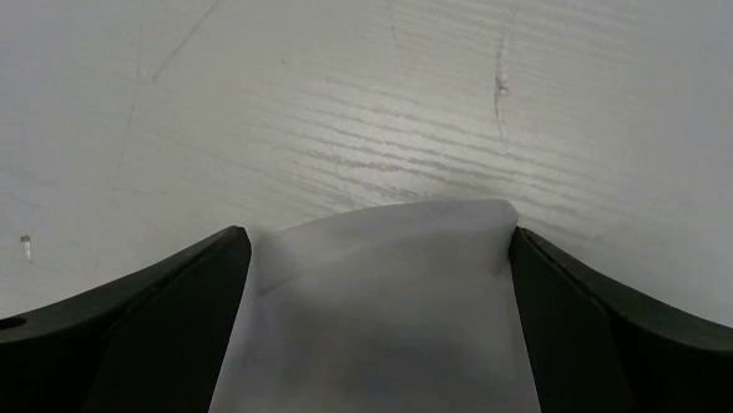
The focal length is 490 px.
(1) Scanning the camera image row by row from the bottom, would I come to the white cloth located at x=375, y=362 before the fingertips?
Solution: yes
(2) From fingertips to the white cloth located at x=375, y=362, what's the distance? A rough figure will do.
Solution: 40 mm
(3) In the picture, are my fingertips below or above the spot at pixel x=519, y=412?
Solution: above
